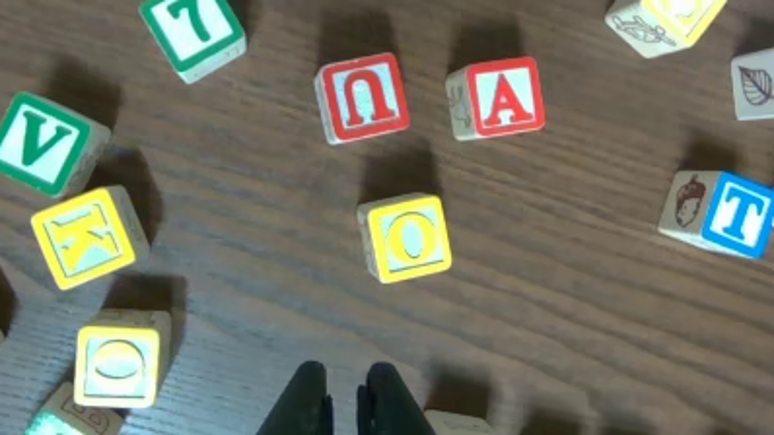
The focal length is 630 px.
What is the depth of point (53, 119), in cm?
23.0
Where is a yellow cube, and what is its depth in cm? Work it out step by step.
Location: (403, 226)
Edge pixels: (365, 245), (447, 229)
Apparent size = √((447 - 365)² + (245 - 229)²) = 84 px
True size ≈ 3.3 cm
Distance from the camera = focal length × true size / apparent size = 630 × 3.3 / 84 = 24.8 cm
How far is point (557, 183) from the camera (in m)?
0.29
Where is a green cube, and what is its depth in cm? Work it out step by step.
Location: (191, 20)
Edge pixels: (161, 46), (231, 7)
Apparent size = √((231 - 161)² + (46 - 7)²) = 80 px
True size ≈ 3.0 cm
Distance from the camera = focal length × true size / apparent size = 630 × 3.0 / 80 = 23.6 cm
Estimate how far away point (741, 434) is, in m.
0.30
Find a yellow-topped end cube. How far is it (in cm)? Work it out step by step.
Location: (127, 336)
Edge pixels: (76, 359), (168, 359)
Apparent size = 168 - 76 = 92 px
True size ≈ 3.3 cm
Distance from the camera = focal length × true size / apparent size = 630 × 3.3 / 92 = 22.6 cm
